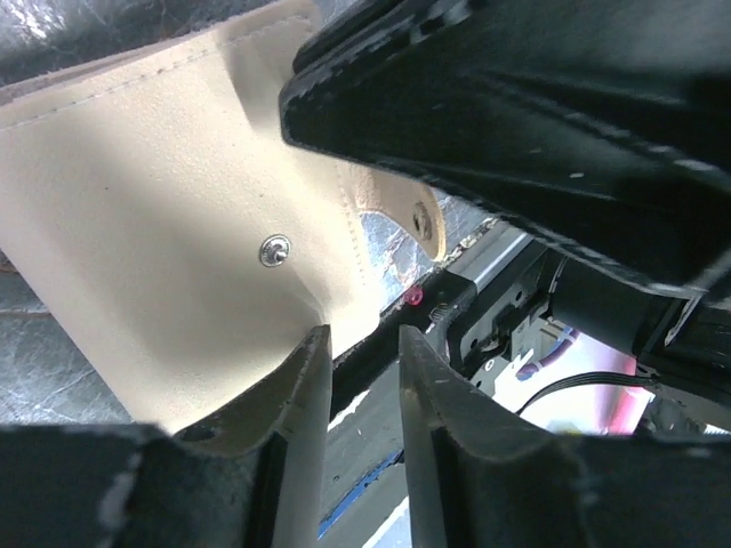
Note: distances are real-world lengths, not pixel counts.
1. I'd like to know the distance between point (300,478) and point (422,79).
6.9 centimeters.
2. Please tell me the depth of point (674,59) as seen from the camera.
6.9 centimeters.
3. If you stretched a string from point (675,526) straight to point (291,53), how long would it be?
10.0 centimeters.
